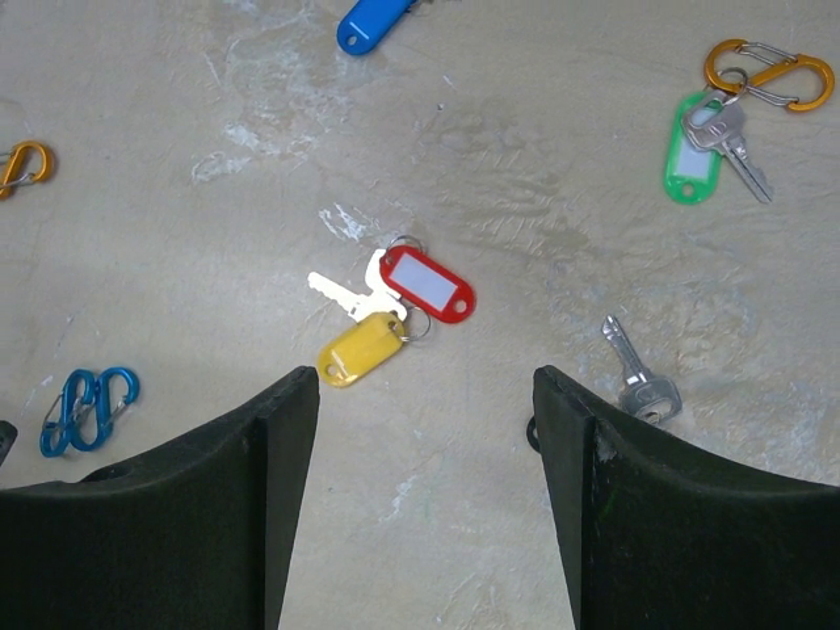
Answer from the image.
- L/R offset to the yellow-tagged key at <365, 347> from the tips, in cm?
- 2.9 centimeters to the left.
- what is distance of the blue-tagged key at <374, 26> to the camera
[cm]
- 24.4 centimeters.
- Is the blue-tagged key at <374, 26> leftward or rightward of the gripper?
- Left.
- The red-tagged key at <412, 274> — how far ahead of the fingertips along the approach axis, in cm?
- 8.8 centimeters.
- Give the horizontal offset in the image from the fingertips to the red-tagged key at <412, 274>. [cm]
- 0.6 centimeters to the left.
- Is the green-tagged key at <692, 169> on the gripper's right or left side?
- Right.
